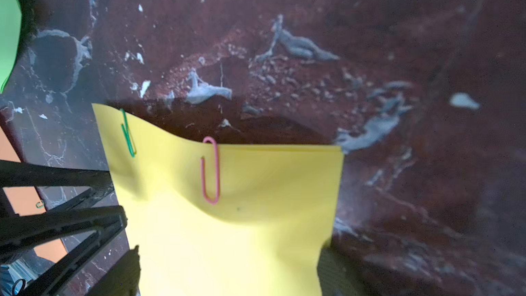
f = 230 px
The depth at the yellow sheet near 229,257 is 12.3 centimeters.
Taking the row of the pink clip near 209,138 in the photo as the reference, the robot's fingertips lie below it.
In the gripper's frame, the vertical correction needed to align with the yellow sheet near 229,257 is 2.3 centimeters down.
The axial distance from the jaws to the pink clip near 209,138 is 3.3 centimeters.
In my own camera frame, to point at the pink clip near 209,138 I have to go up.
